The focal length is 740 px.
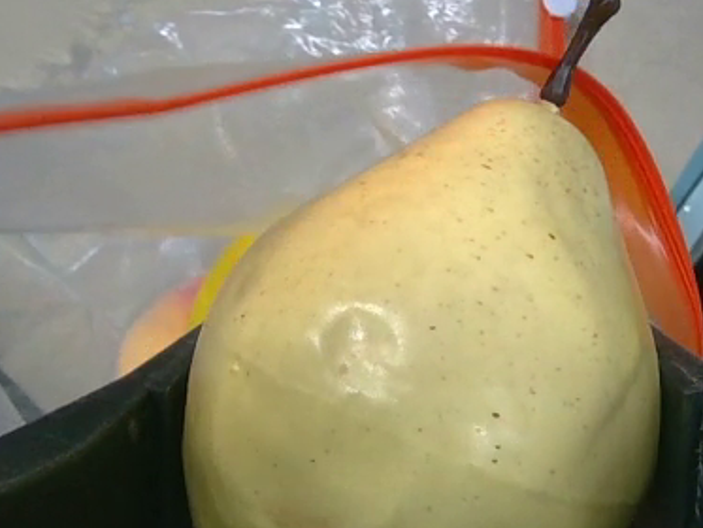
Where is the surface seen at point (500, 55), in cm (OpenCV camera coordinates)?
(6.9, -9.7, 33.8)

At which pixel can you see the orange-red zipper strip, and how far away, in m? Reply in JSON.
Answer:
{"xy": [100, 117], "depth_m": 0.418}

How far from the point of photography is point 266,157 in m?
0.385

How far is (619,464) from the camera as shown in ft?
0.306

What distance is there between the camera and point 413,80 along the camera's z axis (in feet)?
1.180

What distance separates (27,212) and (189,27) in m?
0.136

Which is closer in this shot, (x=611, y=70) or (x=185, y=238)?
(x=611, y=70)

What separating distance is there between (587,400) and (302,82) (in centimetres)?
31.5

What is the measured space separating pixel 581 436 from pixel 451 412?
17 mm

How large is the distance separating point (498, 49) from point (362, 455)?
11.31 inches

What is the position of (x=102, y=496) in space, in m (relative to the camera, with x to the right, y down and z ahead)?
(-0.028, 0.027, 0.088)

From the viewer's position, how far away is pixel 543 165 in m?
0.103

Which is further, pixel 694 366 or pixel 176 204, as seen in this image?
pixel 176 204

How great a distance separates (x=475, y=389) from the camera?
8.6 centimetres

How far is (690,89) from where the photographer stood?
0.317m

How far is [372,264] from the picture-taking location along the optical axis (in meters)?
0.092

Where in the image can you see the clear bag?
(100, 198)

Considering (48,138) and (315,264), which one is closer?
(315,264)

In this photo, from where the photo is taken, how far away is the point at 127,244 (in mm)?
405
